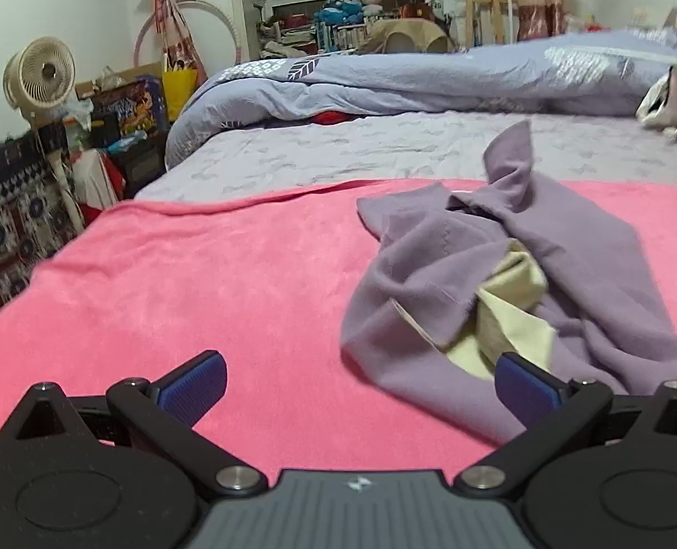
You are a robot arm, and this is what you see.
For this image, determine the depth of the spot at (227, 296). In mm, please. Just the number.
342
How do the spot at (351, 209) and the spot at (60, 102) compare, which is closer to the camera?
spot at (351, 209)
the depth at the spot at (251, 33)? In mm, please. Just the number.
2296
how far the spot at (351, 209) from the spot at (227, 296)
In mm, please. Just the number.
202
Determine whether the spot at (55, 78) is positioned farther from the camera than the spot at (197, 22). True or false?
false
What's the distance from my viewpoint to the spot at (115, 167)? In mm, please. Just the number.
1569
